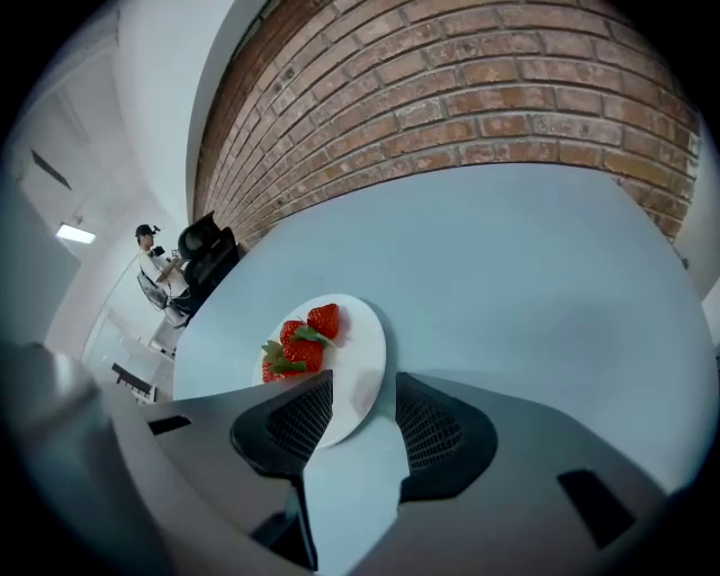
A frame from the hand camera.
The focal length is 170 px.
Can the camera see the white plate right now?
Yes.

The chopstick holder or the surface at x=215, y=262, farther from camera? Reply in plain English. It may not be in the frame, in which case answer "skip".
skip

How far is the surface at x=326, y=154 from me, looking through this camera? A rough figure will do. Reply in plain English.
Looks like 455 millimetres.

